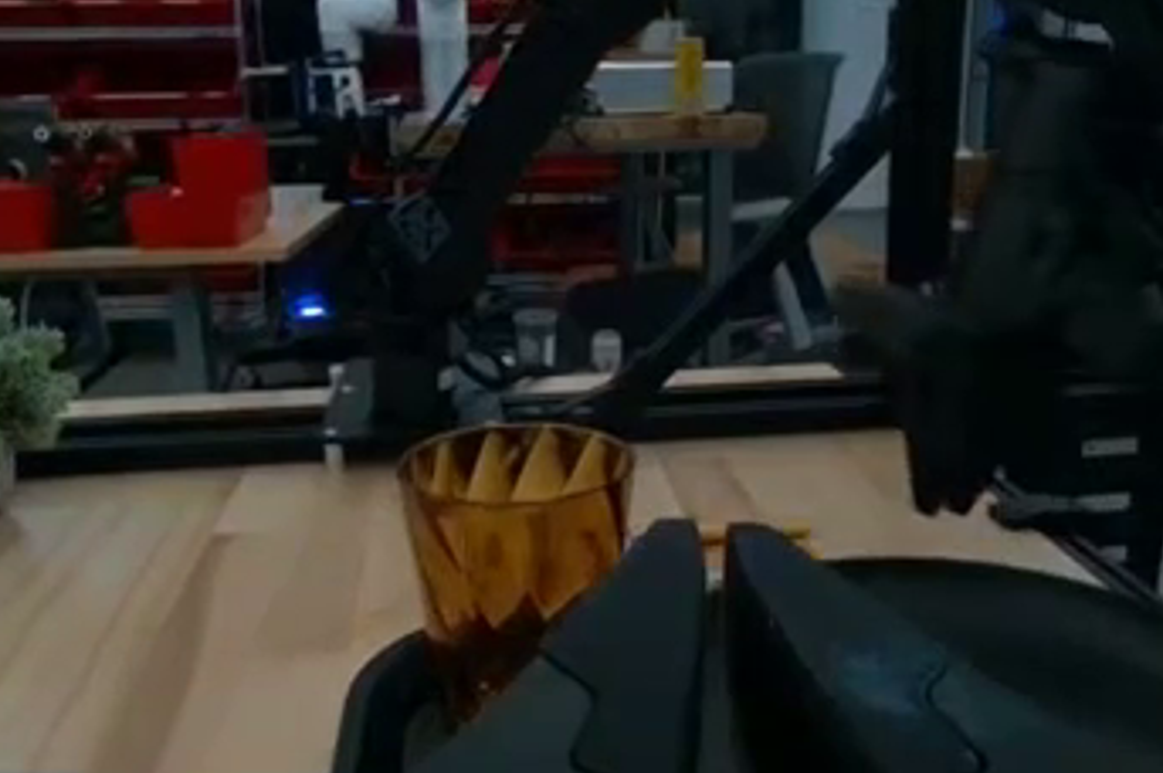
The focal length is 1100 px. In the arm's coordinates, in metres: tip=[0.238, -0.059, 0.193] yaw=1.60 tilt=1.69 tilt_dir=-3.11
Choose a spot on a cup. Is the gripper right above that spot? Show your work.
Cup: at (534, 530)
Spot straight below the gripper: below the image
Offset right in the image: about -0.043 m
Offset up in the image: about 0.267 m
Image right, in the arm's axes = (cos(yaw), sin(yaw)) = (cos(1.60), sin(1.60)) = (-0.029, 1.000)
Image up, in the arm's axes = (-sin(yaw), cos(yaw)) = (-1.000, -0.029)
Move = offset right * image right + offset up * image up = -0.043 * (-0.029, 1.000) + 0.267 * (-1.000, -0.029) = (-0.266, -0.051) m
New position = tip + move = (0.238, -0.059) + (-0.266, -0.051) = (-0.028, -0.110) m
Length of the move = sqrt((-0.266)^2 + (-0.051)^2) = 0.271 m
Lined up (within 0.02 m)? 0.271 >= 0.02, so no
